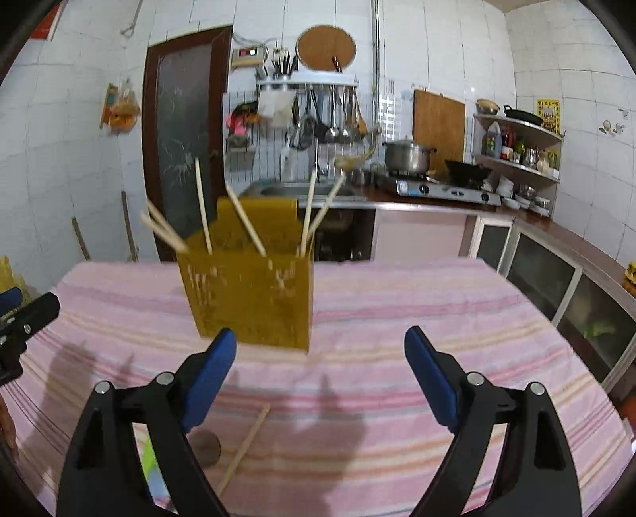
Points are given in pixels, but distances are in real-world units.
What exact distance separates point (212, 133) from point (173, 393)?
161.4 cm

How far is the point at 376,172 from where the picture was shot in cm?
133.0

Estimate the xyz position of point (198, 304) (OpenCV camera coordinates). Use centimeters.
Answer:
(-14.6, 5.2, 26.9)

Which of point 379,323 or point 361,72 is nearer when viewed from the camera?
point 379,323

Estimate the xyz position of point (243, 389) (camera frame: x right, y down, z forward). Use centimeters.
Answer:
(-8.0, 13.7, 22.6)

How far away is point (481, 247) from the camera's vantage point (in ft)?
3.802

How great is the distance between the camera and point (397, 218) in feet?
3.514

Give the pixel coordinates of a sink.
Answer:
(302, 191)

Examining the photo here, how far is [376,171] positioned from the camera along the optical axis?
1348mm

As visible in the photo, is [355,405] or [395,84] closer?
[355,405]

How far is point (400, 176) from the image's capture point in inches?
44.48

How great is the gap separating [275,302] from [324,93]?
54.56 inches

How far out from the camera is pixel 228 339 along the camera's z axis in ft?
0.343

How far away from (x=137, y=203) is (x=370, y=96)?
5.819 ft

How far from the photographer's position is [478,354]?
258 mm

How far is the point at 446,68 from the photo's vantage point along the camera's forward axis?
1157 mm

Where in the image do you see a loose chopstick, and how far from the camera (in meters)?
[245,449], 0.164 meters

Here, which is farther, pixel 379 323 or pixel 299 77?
pixel 299 77

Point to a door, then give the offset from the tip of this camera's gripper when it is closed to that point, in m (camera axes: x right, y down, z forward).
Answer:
(179, 131), offset (-0.921, -0.886, 1.128)

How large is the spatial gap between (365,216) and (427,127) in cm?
89.7
